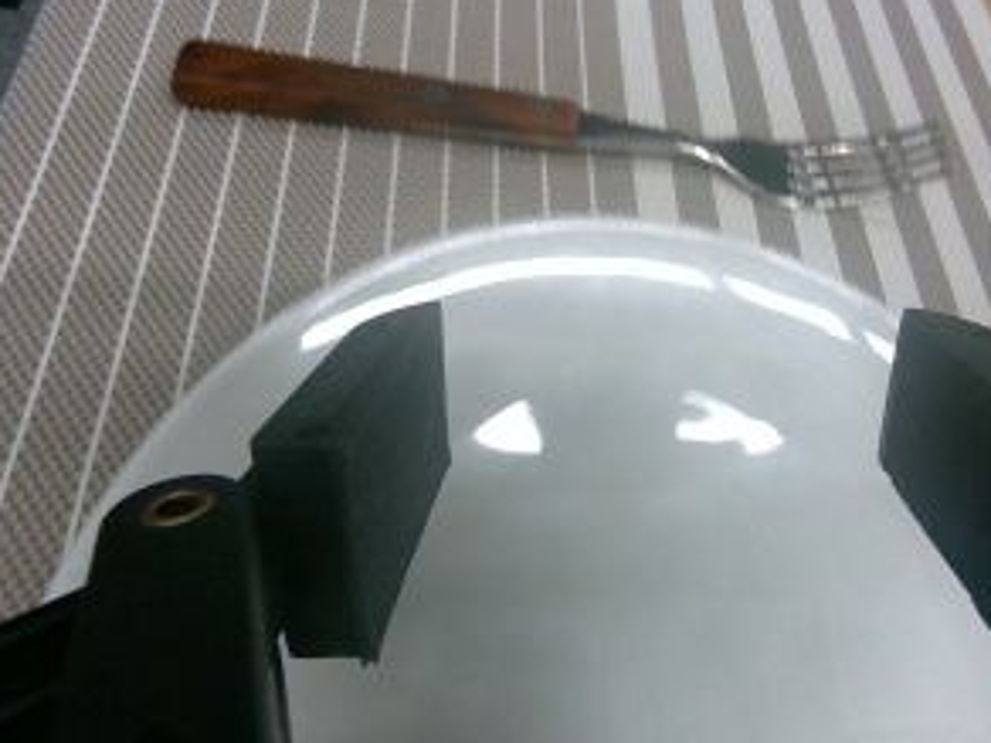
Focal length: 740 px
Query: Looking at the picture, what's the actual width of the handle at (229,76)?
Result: 1.5 cm
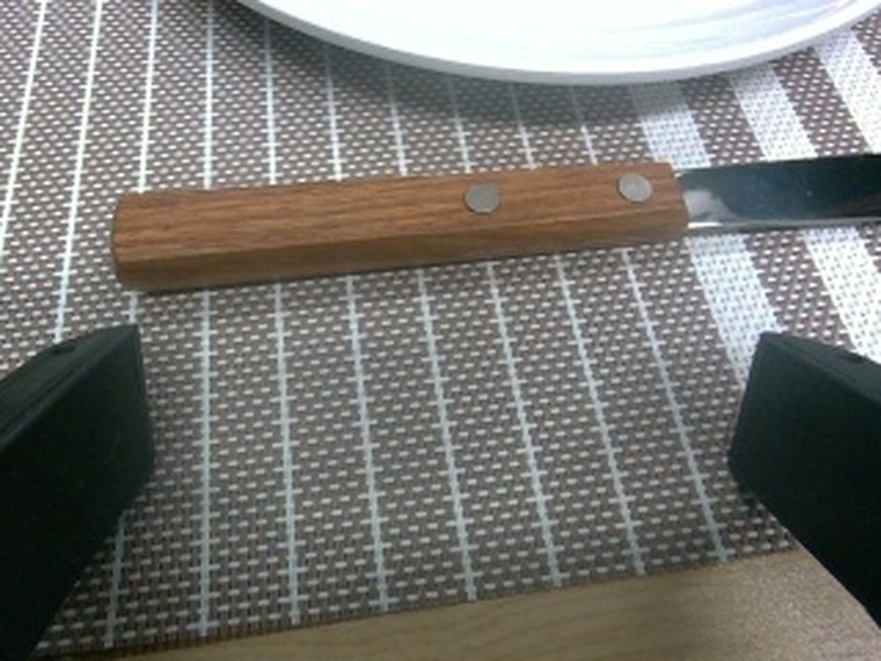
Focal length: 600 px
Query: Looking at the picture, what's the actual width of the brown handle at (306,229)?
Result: 1.5 cm
